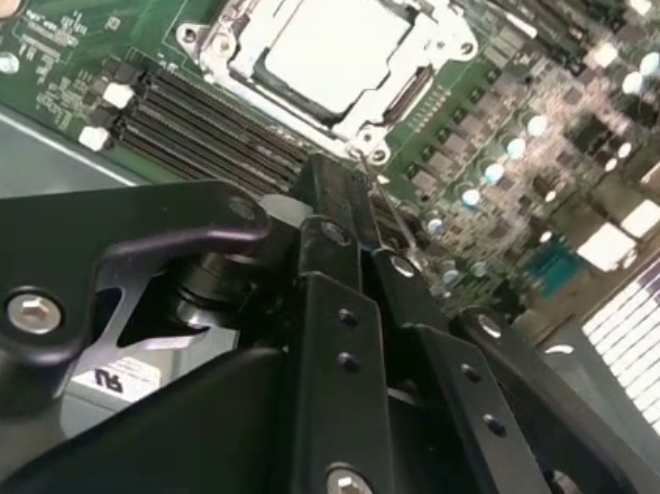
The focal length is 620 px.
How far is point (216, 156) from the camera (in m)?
0.262
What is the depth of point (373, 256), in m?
0.131
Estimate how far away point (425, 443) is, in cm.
8.6
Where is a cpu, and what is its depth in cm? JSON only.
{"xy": [336, 45], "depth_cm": 23.5}
